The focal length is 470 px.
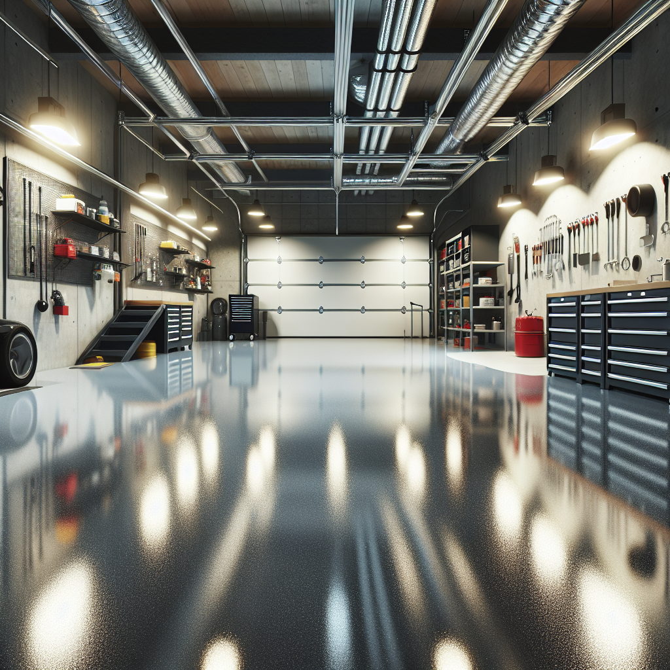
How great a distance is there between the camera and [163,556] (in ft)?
4.10

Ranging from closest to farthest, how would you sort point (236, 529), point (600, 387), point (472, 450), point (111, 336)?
point (236, 529) < point (472, 450) < point (600, 387) < point (111, 336)

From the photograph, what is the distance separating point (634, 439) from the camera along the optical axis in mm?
2416

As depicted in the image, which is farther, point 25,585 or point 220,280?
point 220,280

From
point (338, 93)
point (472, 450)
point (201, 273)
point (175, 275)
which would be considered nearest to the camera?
point (472, 450)

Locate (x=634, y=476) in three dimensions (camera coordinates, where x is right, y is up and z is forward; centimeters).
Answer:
(120, -56, 186)

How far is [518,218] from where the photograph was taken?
820 cm

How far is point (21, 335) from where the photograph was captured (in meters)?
4.03

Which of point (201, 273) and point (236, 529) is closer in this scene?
point (236, 529)

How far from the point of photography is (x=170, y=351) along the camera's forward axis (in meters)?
8.20

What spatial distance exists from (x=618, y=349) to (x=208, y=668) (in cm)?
410

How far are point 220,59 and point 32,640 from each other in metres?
5.86

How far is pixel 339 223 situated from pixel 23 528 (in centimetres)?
1236

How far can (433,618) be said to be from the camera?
0.99 m

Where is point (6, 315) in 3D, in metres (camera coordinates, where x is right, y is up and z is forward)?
(-3.28, 0.20, 4.66)

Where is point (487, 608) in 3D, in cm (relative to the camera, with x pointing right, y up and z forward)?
(34, -60, 102)

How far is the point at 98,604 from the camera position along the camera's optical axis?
104 cm

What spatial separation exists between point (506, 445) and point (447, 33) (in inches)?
193

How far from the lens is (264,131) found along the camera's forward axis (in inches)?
337

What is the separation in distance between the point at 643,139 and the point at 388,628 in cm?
543

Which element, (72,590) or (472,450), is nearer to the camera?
(72,590)

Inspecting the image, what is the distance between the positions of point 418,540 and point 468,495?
1.34 feet

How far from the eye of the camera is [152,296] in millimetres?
8758
